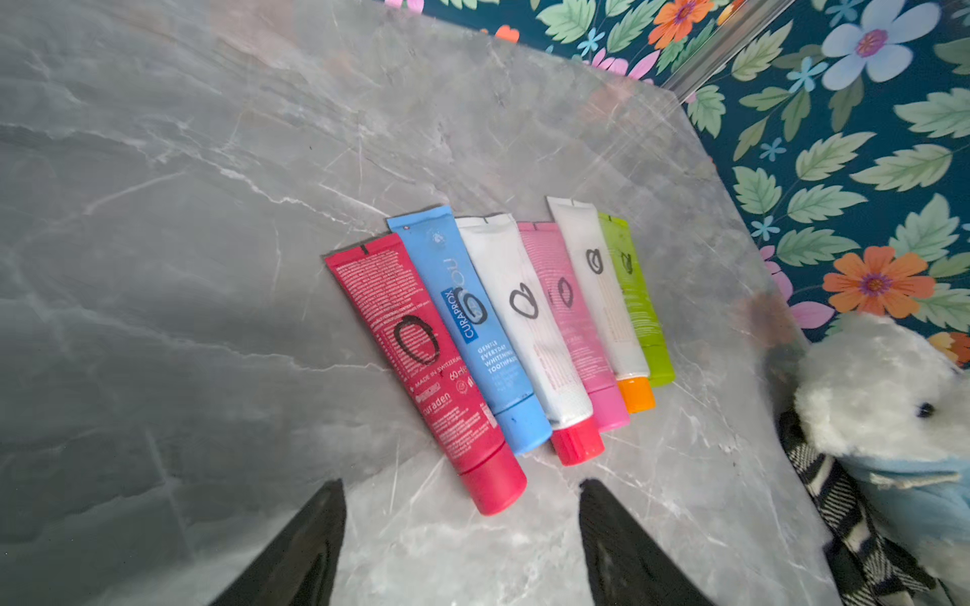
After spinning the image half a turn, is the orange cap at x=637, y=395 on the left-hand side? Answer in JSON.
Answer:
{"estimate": "yes"}
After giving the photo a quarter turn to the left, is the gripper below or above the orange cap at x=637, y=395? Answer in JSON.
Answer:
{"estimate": "below"}
